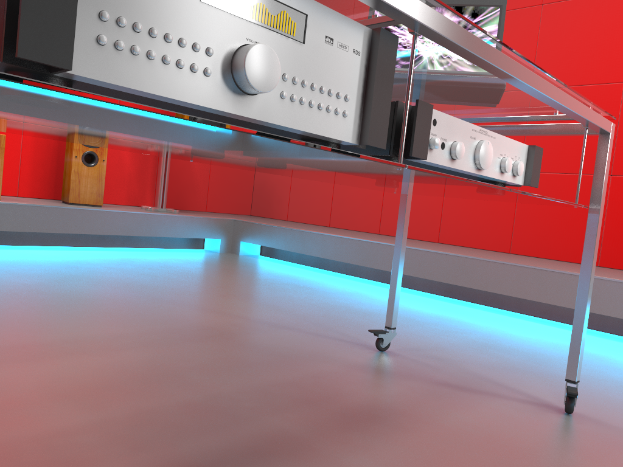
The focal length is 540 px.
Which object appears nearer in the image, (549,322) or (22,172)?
(549,322)

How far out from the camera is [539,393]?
138cm

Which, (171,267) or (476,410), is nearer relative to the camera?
(476,410)

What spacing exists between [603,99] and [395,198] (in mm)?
1446

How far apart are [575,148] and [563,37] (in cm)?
66

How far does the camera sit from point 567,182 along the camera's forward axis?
3076 millimetres

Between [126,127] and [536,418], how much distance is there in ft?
3.51

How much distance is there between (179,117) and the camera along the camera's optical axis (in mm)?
447

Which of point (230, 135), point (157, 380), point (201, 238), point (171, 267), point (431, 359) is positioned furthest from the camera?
point (201, 238)

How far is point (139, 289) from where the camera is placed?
7.16 ft

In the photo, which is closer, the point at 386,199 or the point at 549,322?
the point at 549,322

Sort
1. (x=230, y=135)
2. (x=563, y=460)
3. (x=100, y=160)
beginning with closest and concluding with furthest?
1. (x=230, y=135)
2. (x=563, y=460)
3. (x=100, y=160)

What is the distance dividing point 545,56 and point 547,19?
0.22 meters

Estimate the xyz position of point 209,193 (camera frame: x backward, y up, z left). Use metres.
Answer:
(-4.67, 0.35, 0.88)

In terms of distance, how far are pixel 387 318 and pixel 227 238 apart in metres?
2.41

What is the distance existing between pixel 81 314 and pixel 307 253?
184 centimetres

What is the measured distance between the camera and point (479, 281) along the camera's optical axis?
2.58 meters

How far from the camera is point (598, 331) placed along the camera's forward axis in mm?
2369

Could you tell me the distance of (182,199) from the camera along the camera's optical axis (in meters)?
4.49

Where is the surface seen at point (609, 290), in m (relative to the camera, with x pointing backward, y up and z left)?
(-2.18, -0.23, -1.21)

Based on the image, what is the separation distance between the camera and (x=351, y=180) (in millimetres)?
1115

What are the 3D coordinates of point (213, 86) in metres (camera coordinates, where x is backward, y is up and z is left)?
(-0.51, 0.14, 0.09)

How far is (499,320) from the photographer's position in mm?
2382
